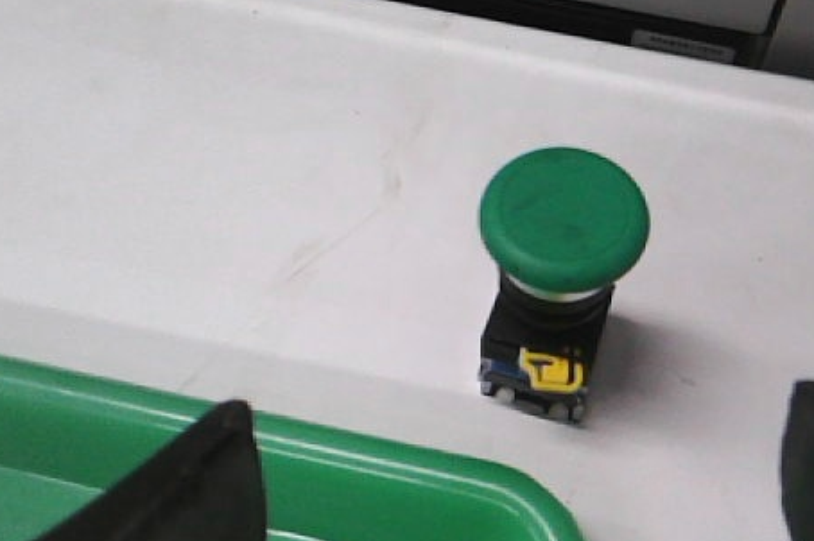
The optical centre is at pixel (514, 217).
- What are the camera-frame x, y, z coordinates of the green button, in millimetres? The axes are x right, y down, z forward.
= 11, -2, 193
